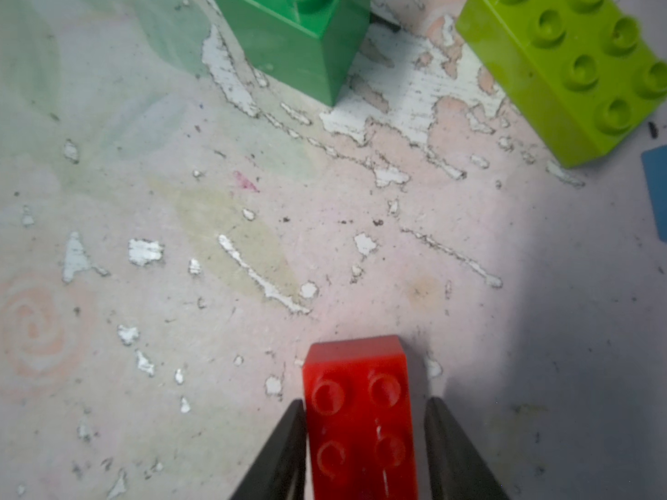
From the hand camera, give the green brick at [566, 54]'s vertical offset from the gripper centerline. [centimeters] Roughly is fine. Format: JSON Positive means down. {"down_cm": -9}
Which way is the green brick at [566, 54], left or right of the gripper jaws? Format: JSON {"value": "right"}
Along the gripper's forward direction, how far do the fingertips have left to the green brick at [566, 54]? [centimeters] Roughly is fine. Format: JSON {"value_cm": 5}
